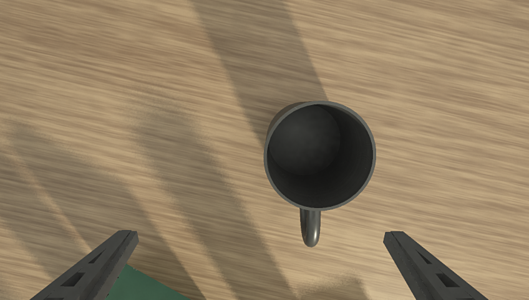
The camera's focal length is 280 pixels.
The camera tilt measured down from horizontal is 80°.
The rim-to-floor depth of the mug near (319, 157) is 8.3cm.
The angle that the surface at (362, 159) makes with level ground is 90°.
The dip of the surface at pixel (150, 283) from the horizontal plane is 90°.
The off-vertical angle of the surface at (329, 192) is 0°.
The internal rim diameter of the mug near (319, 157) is 6.6cm.
